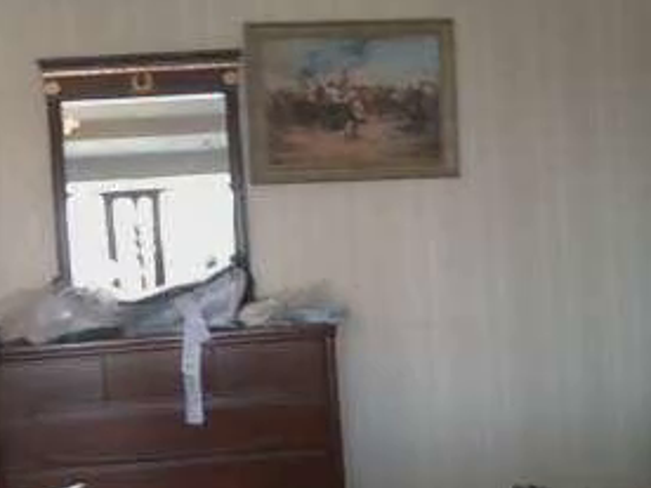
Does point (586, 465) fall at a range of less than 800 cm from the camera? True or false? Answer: True
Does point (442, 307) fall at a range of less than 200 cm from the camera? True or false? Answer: False
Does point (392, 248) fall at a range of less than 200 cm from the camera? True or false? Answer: False
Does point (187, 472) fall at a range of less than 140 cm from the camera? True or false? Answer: False
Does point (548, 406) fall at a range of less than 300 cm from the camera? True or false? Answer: False
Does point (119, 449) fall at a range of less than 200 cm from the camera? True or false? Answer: False
